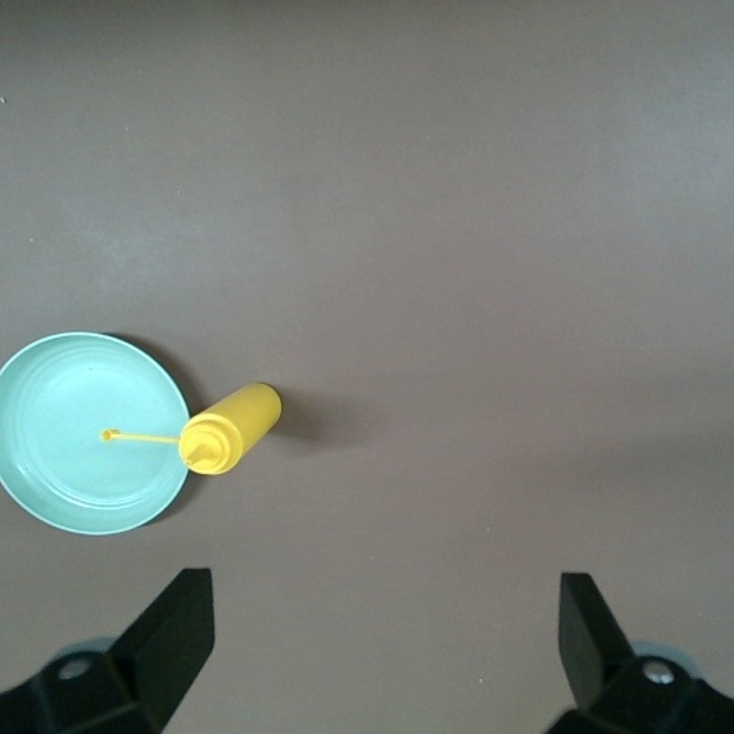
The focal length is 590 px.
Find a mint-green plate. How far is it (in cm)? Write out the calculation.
Position in the image: (71, 386)
Edge pixels: (82, 532), (87, 333)
Span in pixels = √((87 − 82)² + (532 − 333)²) = 199 px
Physical span ≈ 19.5 cm
Distance from the camera = focal length × physical span / span in pixels = 590 × 19.5 / 199 = 57.8 cm
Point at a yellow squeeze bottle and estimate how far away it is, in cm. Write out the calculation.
Position in the image: (224, 431)
Edge pixels: (209, 406), (250, 448)
Span in pixels = √((250 − 209)² + (448 − 406)²) = 59 px
Physical span ≈ 4.3 cm
Distance from the camera = focal length × physical span / span in pixels = 590 × 4.3 / 59 = 43.0 cm
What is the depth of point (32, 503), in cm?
57.0
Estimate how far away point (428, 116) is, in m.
0.536
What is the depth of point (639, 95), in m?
0.533
